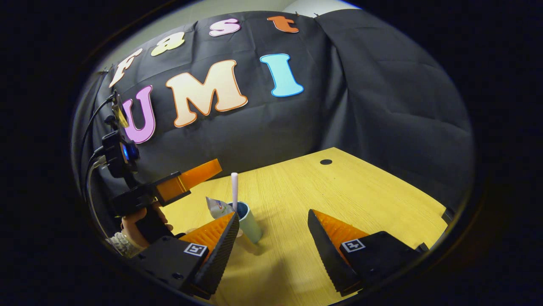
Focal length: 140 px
pixel of the light blue cup ... 250,225
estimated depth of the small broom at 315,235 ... Not found
measured depth of the wooden table at 360,195 ... 12.5 inches
lens-to-spot at 312,65 distance ... 21.6 inches
distance from the toothpaste tube at 216,206 to the spot at 288,242 ... 7.1 inches
pink toothbrush position in the image ... 234,189
depth reading for the spot at 370,165 ... 17.4 inches
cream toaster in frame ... 0
